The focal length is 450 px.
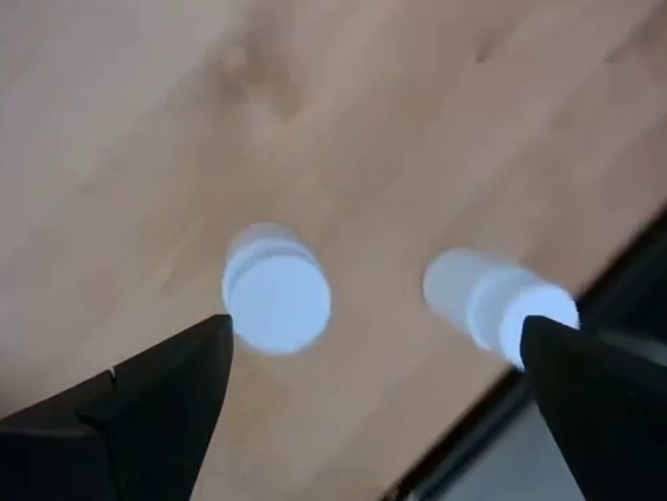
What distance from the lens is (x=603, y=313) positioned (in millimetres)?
266

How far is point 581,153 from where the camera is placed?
0.818 feet

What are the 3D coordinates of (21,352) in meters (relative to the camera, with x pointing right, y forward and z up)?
(-0.147, 0.206, -0.048)

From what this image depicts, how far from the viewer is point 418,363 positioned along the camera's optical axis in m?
0.252

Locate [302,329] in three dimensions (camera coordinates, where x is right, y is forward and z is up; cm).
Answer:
(-1.1, 16.0, -2.8)

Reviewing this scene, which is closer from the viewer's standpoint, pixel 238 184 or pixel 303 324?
pixel 303 324

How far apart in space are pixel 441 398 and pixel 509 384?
4.3 centimetres

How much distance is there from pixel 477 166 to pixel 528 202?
38 mm

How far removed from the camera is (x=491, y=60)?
228 mm

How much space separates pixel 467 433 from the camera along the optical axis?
0.266 m

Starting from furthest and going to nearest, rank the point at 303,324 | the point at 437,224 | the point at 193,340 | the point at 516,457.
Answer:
1. the point at 516,457
2. the point at 437,224
3. the point at 303,324
4. the point at 193,340

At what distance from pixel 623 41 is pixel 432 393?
21.6cm

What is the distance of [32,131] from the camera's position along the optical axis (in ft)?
0.625

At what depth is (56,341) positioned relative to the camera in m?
0.208

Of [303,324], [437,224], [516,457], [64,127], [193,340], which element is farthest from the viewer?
[516,457]

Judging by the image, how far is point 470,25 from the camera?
0.731ft

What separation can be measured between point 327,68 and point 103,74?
0.100 meters

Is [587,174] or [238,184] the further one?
[587,174]

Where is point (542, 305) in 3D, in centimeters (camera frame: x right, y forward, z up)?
(8.2, 17.7, -2.1)

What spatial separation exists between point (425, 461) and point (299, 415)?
85mm

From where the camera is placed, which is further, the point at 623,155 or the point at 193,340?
the point at 623,155

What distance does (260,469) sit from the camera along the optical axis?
24.4 centimetres

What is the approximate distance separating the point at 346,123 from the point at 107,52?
11.0 cm
